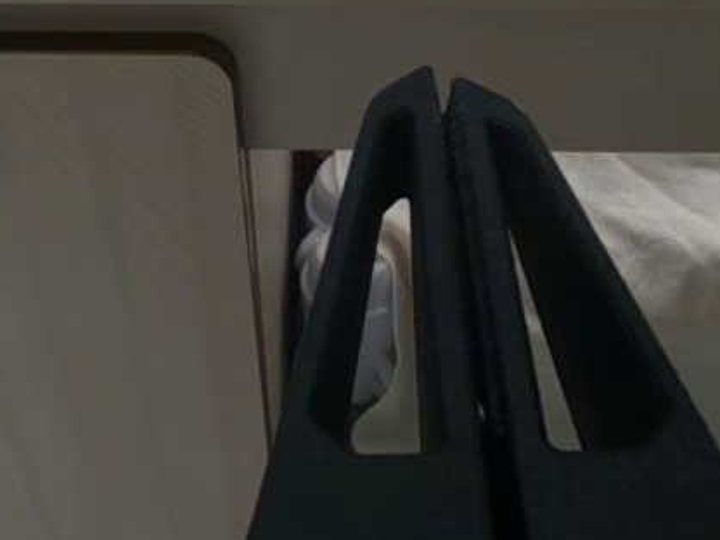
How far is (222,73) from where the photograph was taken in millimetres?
479

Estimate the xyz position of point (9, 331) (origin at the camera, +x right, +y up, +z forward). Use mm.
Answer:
(-193, -33, 623)

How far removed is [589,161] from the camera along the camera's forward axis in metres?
0.811

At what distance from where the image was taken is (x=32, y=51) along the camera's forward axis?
474 millimetres

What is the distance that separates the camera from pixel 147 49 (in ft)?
1.558

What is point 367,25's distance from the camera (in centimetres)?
47.2

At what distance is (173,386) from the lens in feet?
2.173

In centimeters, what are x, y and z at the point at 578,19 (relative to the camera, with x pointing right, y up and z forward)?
(9.1, 10.5, 46.9)

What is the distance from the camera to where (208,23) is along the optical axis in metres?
0.473

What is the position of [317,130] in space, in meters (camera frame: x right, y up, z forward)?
(-0.021, 0.065, 0.521)

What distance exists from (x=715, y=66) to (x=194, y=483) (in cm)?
43.2

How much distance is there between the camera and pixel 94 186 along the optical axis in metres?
0.534

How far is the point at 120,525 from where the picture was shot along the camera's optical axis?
0.788 m
